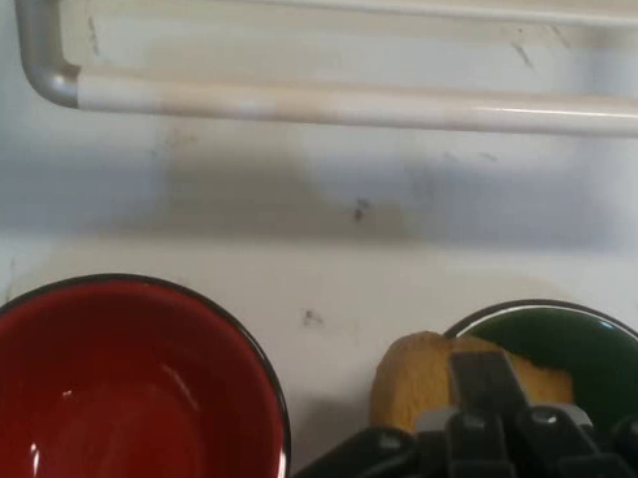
**Tell me the distance between the camera and point <179, 457>. Use inches.**
~15.2 inches.

**Depth of point <396, 457> from the viewer (inches)?**
~5.0 inches.

**Could you estimate how far point <352, 364> is from the camera (inches)?**
~16.6 inches.

**How far do you reckon point <396, 457> is from point <352, 364> (inches)?**
~11.7 inches.

**Point <293, 126> — depth (inches)?**
~18.8 inches.

**From the camera, how far is point <567, 230> (inches)?**
~18.5 inches.

